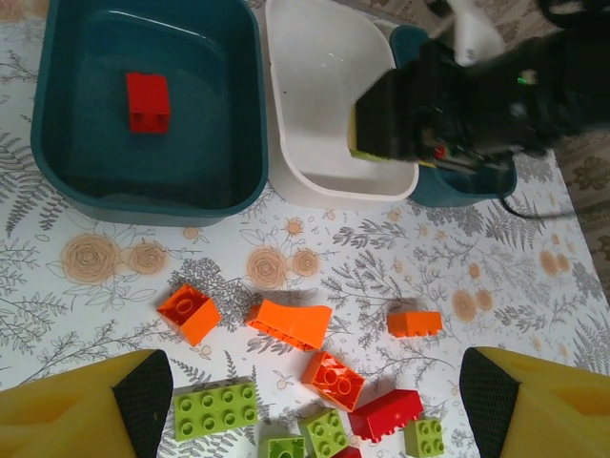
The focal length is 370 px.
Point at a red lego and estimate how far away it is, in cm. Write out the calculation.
Pixel: (374, 420)
Edge pixels: (354, 432), (420, 399)
Size in pixels = sqrt((420 - 354)^2 + (432 - 399)^2) = 74 px
Real size ≈ 6.9 cm
Depth = focal length * real size / size in pixels = 370 * 6.9 / 74 = 34.5 cm
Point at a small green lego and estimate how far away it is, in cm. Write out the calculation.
Pixel: (206, 412)
Edge pixels: (175, 419), (255, 402)
Size in pixels = sqrt((255 - 175)^2 + (419 - 402)^2) = 82 px
Real size ≈ 6.2 cm
Depth = focal length * real size / size in pixels = 370 * 6.2 / 82 = 28.0 cm
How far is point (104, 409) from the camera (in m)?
0.07
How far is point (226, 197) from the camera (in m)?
0.35
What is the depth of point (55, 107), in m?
0.27
